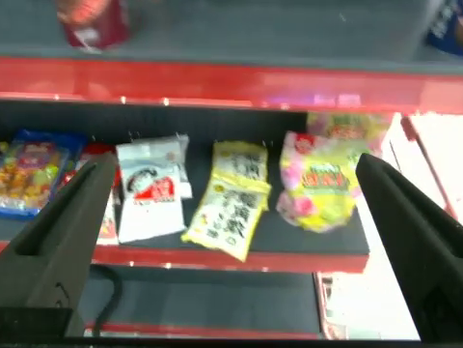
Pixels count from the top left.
Question: Distance of the maroon canister at 94,18 from the lens? In mm, please.
Answer: 291 mm.

Question: I'd like the real length of the white packet at 151,212, please. In mm, please.
Answer: 214 mm.

Question: Let me know whether the yellow packet at 233,202 exceeds 90 mm in width.
Answer: Yes.

Question: Is the breadth of the white packet at 151,212 smaller than 300 mm?
Answer: Yes.

